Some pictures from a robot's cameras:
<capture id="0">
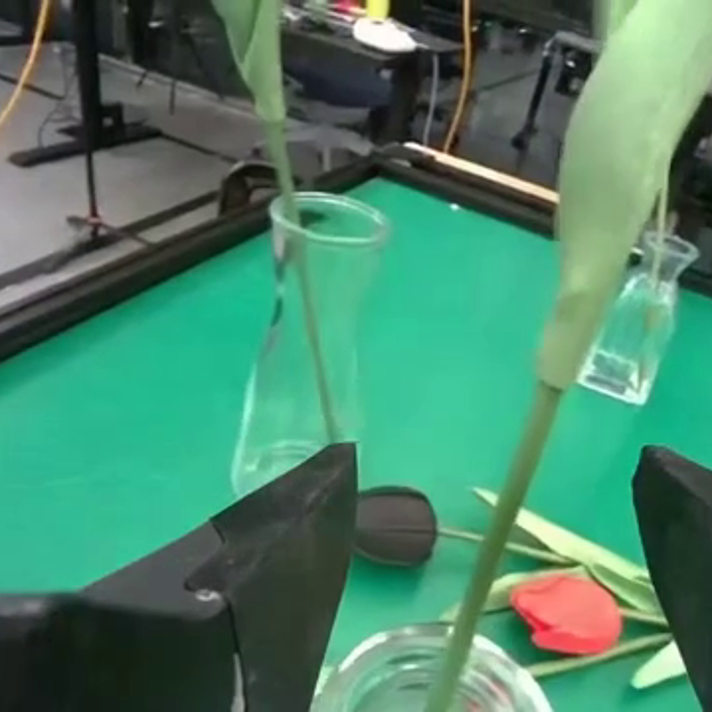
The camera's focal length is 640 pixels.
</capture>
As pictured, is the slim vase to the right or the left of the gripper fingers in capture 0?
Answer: right
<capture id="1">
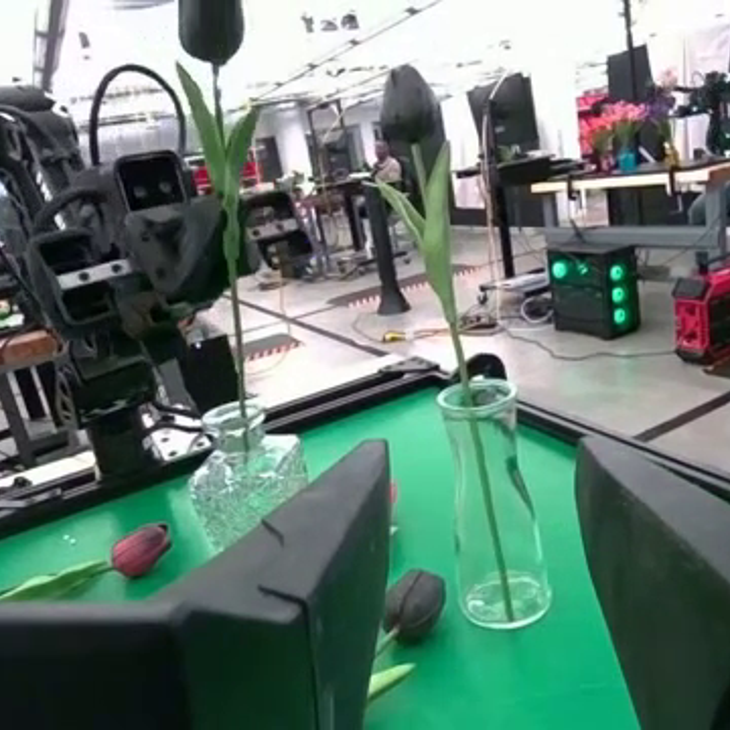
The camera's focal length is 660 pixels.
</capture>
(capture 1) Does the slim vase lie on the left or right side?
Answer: right
